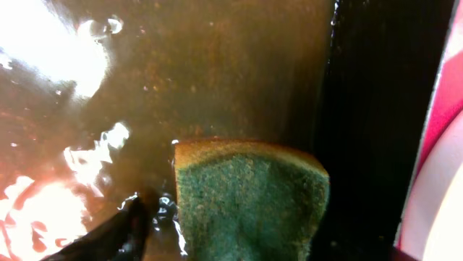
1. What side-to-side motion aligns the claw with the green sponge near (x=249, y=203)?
0.3 inches to the right
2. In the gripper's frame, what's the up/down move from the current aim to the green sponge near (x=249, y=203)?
0.5 inches up
